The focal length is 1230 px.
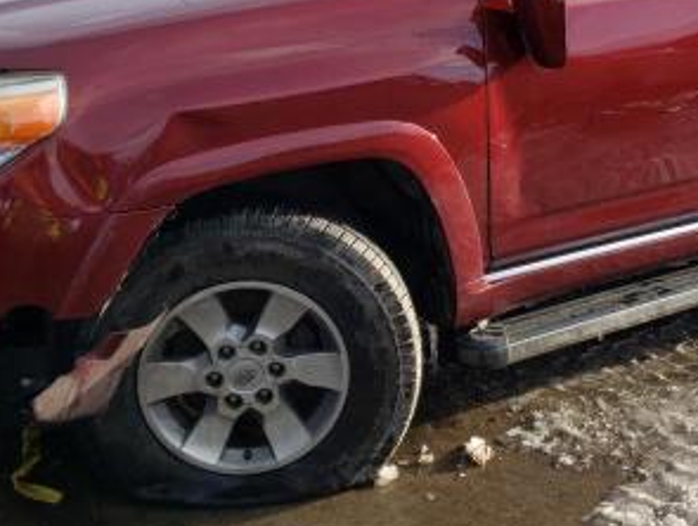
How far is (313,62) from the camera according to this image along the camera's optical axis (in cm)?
303

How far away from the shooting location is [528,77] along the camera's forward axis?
3307 mm

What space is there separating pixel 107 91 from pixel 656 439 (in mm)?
1909

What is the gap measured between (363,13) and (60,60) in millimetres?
755

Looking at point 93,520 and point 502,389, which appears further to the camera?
point 502,389

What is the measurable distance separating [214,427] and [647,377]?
1.54 metres

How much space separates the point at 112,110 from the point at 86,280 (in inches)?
15.8

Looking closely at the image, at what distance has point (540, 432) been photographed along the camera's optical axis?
12.3 feet

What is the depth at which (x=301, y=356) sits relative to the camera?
3.27 metres

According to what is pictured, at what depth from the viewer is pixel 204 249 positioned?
3.06 metres

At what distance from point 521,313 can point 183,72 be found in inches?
51.2

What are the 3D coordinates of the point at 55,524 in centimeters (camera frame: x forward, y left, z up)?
(334, 75, -67)

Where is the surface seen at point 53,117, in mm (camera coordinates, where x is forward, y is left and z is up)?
(2849, 668, 333)

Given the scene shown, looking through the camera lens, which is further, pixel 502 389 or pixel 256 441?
pixel 502 389

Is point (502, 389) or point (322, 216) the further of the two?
point (502, 389)

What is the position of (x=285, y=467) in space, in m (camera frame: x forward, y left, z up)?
(3.35, 0.16, -0.54)

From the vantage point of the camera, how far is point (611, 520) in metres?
3.25

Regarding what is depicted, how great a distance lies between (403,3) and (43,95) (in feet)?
3.06

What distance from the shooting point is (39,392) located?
3.01 metres

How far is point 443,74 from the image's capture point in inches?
126

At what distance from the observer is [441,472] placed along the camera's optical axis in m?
3.56
